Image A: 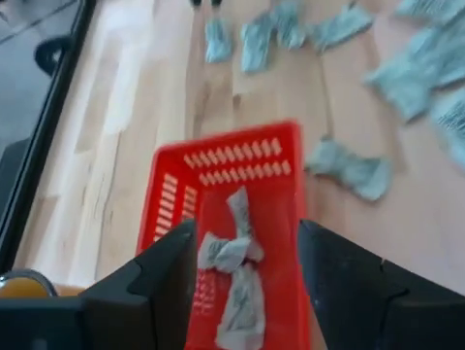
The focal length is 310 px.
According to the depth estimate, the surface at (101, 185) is 33.6 cm from the camera.
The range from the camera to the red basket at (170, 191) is 24.2 cm.
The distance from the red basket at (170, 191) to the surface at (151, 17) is 31.7 cm.
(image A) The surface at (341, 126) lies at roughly 24.7 cm from the camera.
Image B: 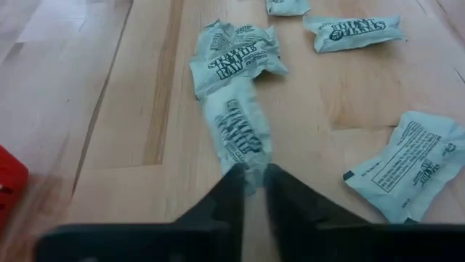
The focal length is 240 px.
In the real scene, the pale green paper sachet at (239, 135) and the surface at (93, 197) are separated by 7.8 cm, point to point.
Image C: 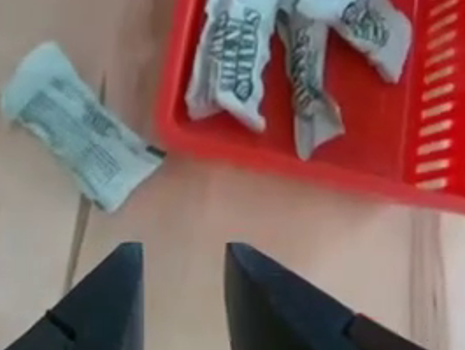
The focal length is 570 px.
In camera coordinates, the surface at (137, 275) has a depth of 8.9 cm.
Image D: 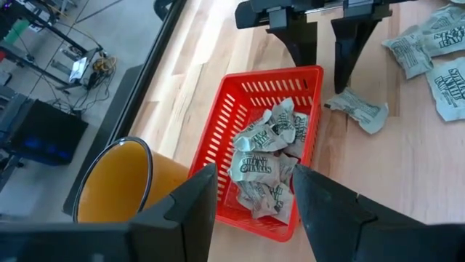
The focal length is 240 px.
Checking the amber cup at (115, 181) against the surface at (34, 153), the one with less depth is the amber cup at (115, 181).
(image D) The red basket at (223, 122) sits 26.6 cm from the camera.
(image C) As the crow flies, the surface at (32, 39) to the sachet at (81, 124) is 3.8 cm.
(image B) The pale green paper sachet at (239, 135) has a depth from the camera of 11.6 cm.
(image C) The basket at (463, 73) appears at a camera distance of 21.0 cm.
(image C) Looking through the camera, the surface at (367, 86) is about 22.4 cm away.
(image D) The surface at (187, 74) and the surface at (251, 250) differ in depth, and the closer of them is the surface at (251, 250).
